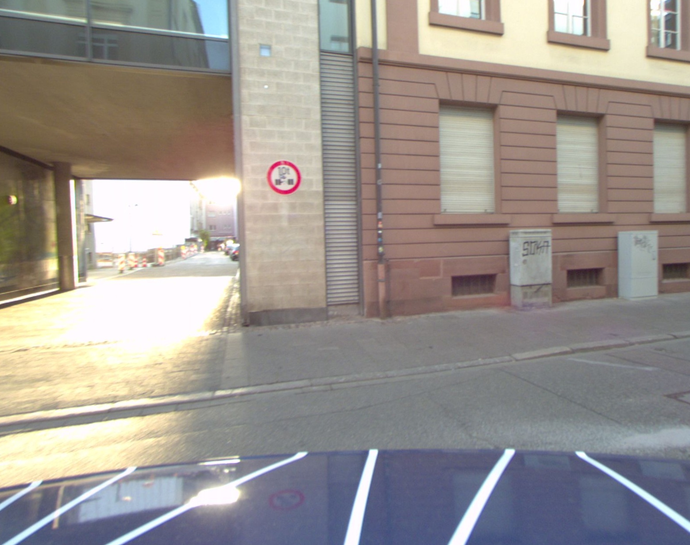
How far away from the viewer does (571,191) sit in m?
8.17

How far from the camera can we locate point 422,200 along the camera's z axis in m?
7.22

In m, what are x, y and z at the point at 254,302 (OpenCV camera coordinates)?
(-1.43, 0.48, 6.78)

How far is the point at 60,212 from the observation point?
13848 millimetres

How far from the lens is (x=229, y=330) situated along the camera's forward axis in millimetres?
7358

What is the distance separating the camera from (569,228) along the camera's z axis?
7.96 metres

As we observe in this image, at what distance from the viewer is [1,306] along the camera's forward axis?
11456 mm

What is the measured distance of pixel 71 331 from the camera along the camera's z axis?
26.0ft

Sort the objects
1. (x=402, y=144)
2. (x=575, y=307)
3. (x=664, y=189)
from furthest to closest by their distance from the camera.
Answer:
(x=664, y=189)
(x=575, y=307)
(x=402, y=144)

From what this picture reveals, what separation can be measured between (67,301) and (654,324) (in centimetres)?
1442

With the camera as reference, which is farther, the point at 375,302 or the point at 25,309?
the point at 25,309

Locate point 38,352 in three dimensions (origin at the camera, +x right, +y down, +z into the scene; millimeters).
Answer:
(-4471, 1152, 6402)

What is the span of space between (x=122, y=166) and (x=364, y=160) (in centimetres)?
1075

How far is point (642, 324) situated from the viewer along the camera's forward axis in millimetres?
6777

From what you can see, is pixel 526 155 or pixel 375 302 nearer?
pixel 375 302

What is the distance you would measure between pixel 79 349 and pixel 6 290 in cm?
751

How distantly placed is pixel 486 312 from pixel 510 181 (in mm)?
2608

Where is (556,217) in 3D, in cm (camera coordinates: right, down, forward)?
(439, -113, 791)

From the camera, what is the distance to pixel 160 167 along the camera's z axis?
47.0 ft

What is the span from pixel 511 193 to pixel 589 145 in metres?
2.40

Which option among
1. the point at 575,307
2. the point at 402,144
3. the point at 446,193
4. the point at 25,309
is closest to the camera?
the point at 402,144

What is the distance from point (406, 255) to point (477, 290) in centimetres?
173

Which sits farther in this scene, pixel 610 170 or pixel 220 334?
pixel 610 170
